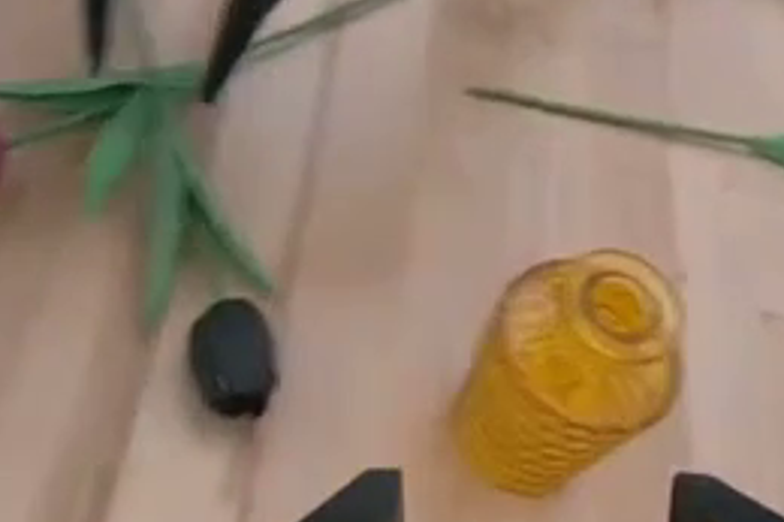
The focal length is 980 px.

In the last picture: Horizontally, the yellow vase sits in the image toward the right.
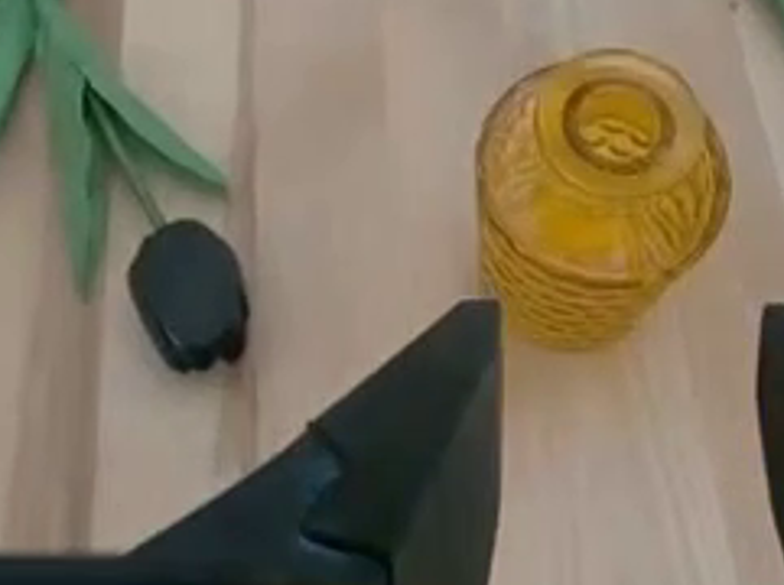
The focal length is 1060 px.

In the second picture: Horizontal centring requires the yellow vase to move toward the left.
